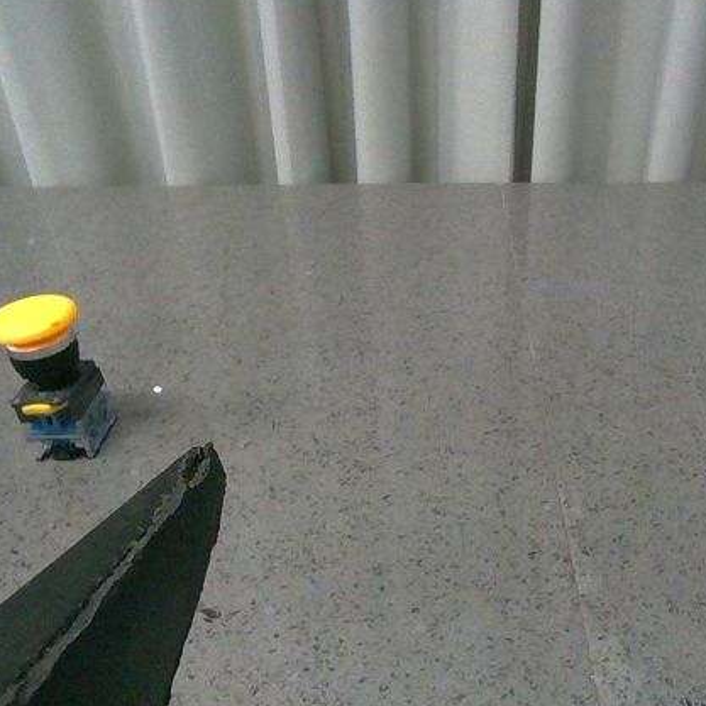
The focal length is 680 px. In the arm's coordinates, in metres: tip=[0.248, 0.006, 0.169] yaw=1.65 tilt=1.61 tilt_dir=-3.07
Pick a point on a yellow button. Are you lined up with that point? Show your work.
Yellow button: pixel (44, 369)
Spot straight below the gripper: below the image
Gap right in the image: about -0.190 m
Gap up in the image: about 0.191 m
Image right, in the arm's axes = (cos(yaw), sin(yaw)) = (cos(1.65), sin(1.65)) = (-0.079, 0.997)
Image up, in the arm's axes = (-sin(yaw), cos(yaw)) = (-0.997, -0.079)
Move = gap right * image right + gap up * image up = -0.190 * (-0.079, 0.997) + 0.191 * (-0.997, -0.079) = (-0.175, -0.205) m
New position = tip + move = (0.248, 0.006) + (-0.175, -0.205) = (0.073, -0.199) m
Length of the move = sqrt((-0.175)^2 + (-0.205)^2) = 0.270 m
Lined up (within 0.02 m)? 0.270 >= 0.02, so no
